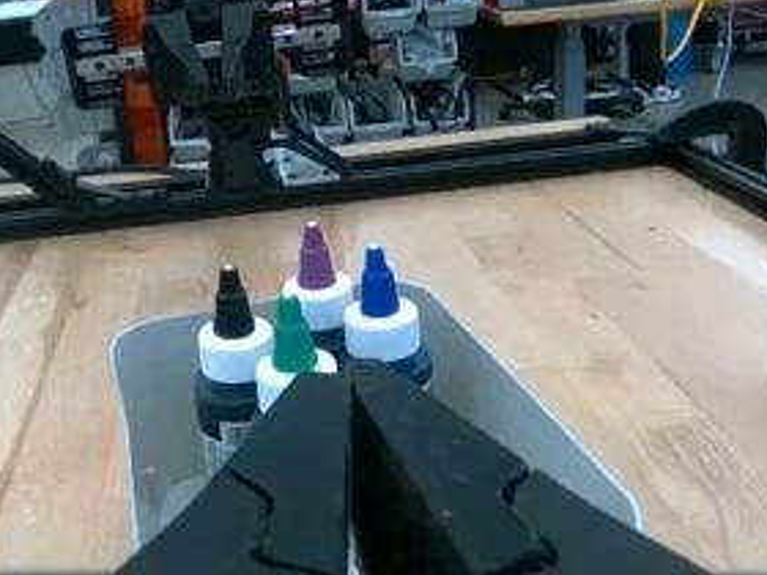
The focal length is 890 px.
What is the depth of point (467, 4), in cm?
218.8
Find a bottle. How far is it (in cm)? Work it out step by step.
Position in the image: (384, 316)
Edges: (345, 333), (419, 311)
Span in the image = sqrt((419 - 345)^2 + (333 - 311)^2) = 77 px
Real span ≈ 2.8 cm
Depth = focal length * real span / span in the image = 890 * 2.8 / 77 = 32.4 cm
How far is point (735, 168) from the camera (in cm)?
68.1
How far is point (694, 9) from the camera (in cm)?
218.9
